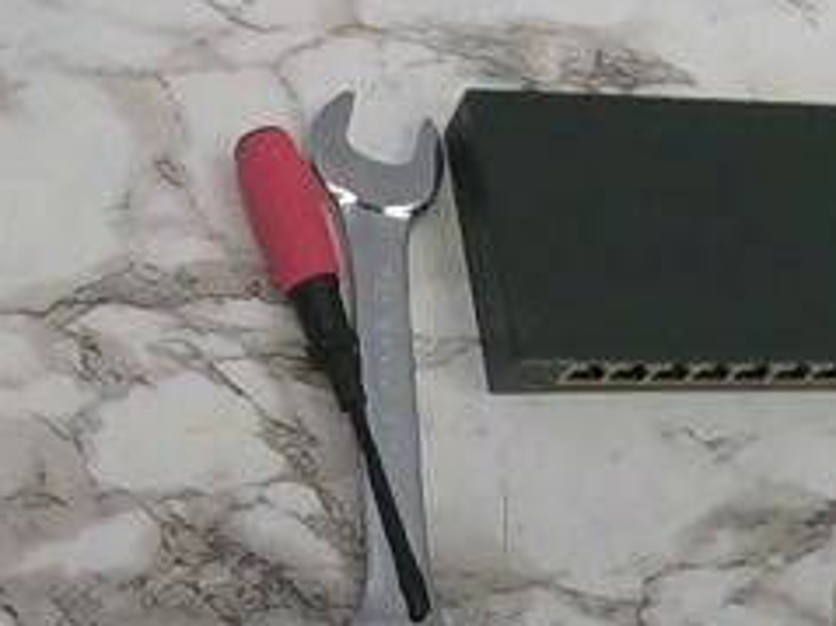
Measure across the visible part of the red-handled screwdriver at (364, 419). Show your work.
Real size ≈ 15.9 cm
Edge pixels: (256, 130), (429, 592)
Size in the image = sqrt((429 - 256)^2 + (592 - 130)^2) = 493 px
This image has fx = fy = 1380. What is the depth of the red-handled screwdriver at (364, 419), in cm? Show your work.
Distance from the camera = focal length * real size / size in the image = 1380 * 15.9 / 493 = 44.5 cm
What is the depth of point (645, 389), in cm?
44.6
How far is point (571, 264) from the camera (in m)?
0.432
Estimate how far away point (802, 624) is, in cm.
42.5
